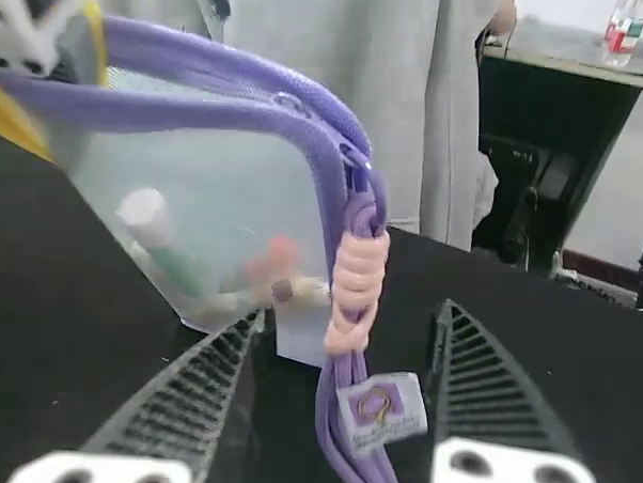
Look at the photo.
(1) Depth estimate for the spot at pixel (51, 271), please. Use a full sentence.
Solution: The distance between the camera and the spot at pixel (51, 271) comes out to 33 cm.
(2) checking depth order, the spot at pixel (565, 400) or the spot at pixel (466, 129) nearer the camera? Answer in a sentence.
Solution: Comparing how far the spot at pixel (565, 400) and the spot at pixel (466, 129) are from the camera, the nearer is the spot at pixel (565, 400).
(3) Along the viewing direction, how far away is the spot at pixel (459, 287)? Answer in a sentence.
Solution: The spot at pixel (459, 287) has a depth from the camera of 37 cm.
(4) Based on this photo, what's the distance between the spot at pixel (281, 40) and the spot at pixel (633, 368)? Answer in a sentence.
Solution: The distance from the spot at pixel (281, 40) to the spot at pixel (633, 368) is 42 cm.
(5) Please tell me the depth of the spot at pixel (158, 336) as seen from the camera. Answer in a sentence.
Solution: Relative to the camera, the spot at pixel (158, 336) sits at a depth of 30 cm.
(6) How far does the spot at pixel (281, 40) lie from the point of view of this shot? Answer in a sentence.
Solution: The camera is separated from the spot at pixel (281, 40) by 50 cm.
